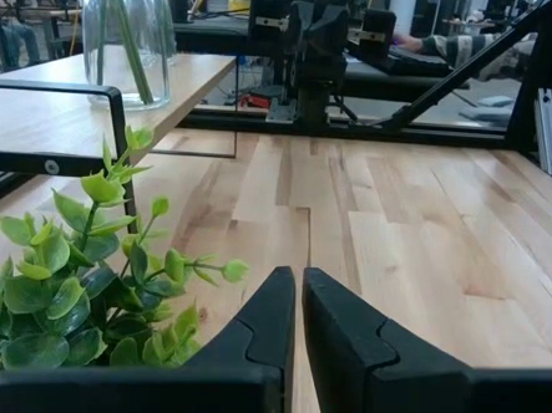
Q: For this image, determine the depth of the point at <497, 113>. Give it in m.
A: 0.840 m
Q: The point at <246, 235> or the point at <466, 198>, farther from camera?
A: The point at <466, 198>
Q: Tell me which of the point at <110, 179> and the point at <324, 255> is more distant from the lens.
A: The point at <324, 255>
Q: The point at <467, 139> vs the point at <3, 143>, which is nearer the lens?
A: The point at <3, 143>
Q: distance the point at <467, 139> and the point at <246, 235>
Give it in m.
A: 0.544 m
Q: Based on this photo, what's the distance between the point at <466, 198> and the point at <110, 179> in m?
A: 0.531 m
